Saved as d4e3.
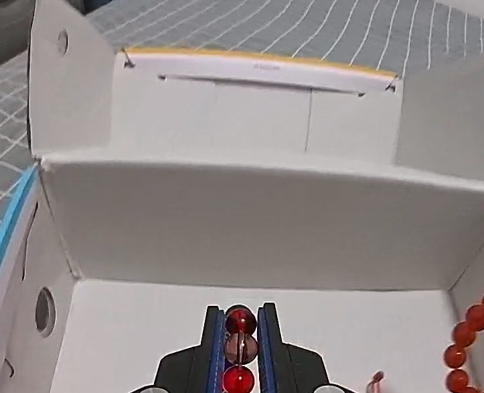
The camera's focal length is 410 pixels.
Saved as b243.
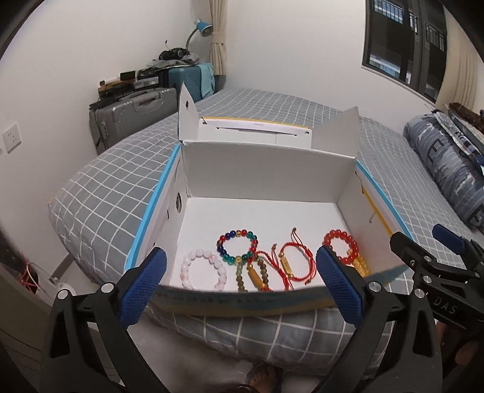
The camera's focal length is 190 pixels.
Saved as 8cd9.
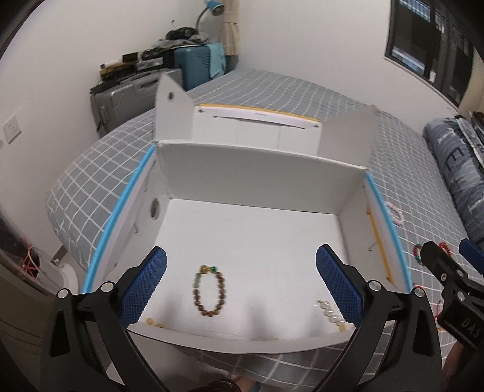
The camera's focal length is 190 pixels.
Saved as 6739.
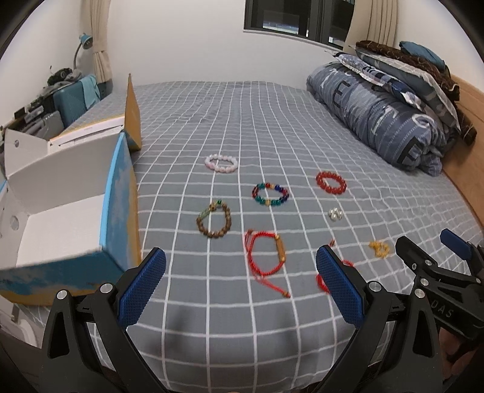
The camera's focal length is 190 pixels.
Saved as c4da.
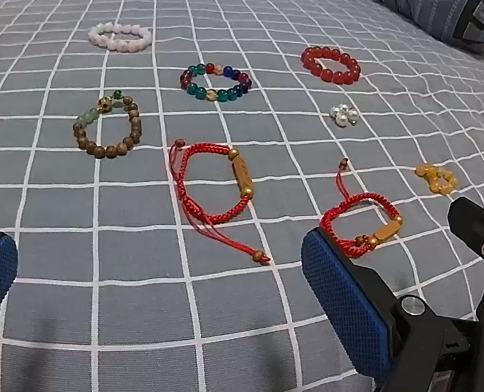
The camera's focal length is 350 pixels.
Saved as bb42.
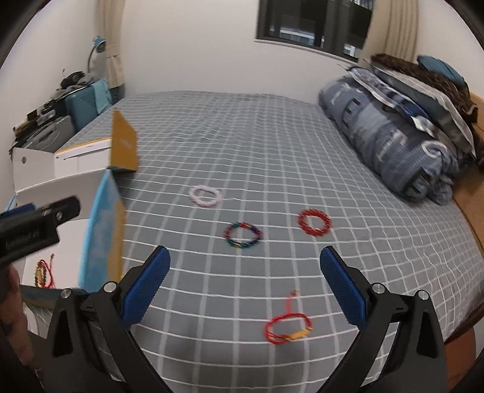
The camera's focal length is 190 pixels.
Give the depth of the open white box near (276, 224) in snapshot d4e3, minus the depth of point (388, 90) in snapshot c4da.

-10.9 cm

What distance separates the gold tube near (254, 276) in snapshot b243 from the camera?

24.1 cm

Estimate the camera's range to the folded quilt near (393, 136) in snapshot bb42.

46.3 cm

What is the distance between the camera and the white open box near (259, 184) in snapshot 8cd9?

28.8 cm

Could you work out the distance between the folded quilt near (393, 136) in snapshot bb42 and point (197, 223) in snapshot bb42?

65.6 cm

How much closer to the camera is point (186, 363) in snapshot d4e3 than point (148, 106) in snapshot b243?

63.4 cm

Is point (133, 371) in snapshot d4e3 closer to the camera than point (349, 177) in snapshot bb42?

yes

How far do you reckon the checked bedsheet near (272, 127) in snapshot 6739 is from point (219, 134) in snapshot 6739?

21.7 cm

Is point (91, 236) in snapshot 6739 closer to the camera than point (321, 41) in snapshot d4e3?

yes

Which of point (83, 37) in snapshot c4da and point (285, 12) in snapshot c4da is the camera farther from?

point (285, 12) in snapshot c4da

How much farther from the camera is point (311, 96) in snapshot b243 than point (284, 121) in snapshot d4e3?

62.5 cm

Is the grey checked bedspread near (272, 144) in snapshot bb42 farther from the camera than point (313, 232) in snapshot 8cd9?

yes

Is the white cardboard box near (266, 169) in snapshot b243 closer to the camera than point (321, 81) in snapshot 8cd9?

yes

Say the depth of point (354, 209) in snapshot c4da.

24.9 cm

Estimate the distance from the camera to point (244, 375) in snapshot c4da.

15.7 cm

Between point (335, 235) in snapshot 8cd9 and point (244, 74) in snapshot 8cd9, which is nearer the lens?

point (335, 235) in snapshot 8cd9

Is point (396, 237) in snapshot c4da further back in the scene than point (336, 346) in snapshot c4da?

yes

